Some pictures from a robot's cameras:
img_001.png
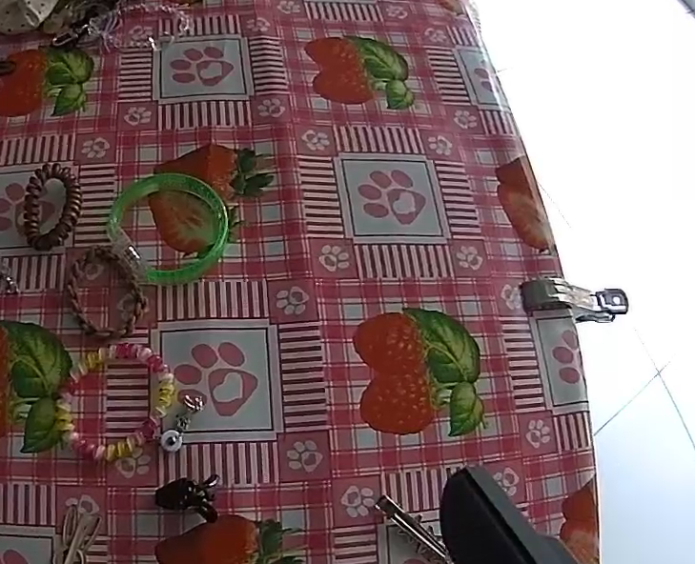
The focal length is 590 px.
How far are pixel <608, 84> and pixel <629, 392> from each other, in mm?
833 mm
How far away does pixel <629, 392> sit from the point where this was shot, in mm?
1055 mm
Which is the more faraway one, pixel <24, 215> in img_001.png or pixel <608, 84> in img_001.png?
pixel <608, 84> in img_001.png
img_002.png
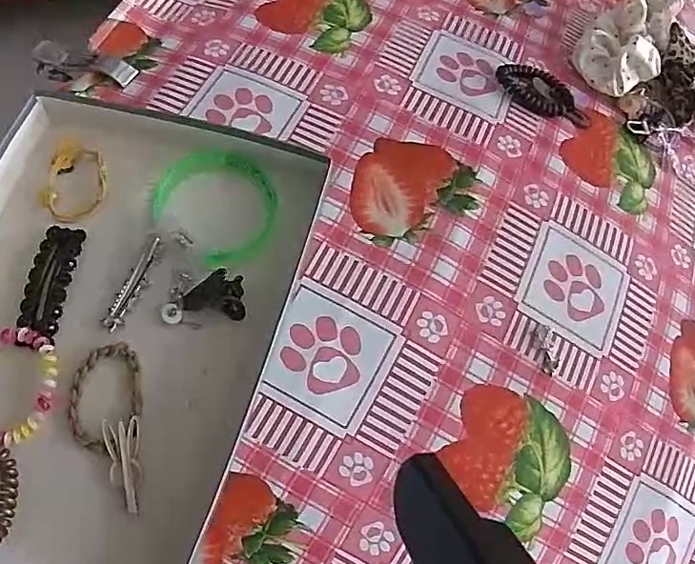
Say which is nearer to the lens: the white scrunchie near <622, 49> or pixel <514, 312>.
pixel <514, 312>
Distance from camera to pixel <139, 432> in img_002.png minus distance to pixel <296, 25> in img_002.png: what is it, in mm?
-126 mm
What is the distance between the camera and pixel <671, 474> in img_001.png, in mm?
1007 mm
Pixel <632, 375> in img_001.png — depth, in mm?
1072 mm
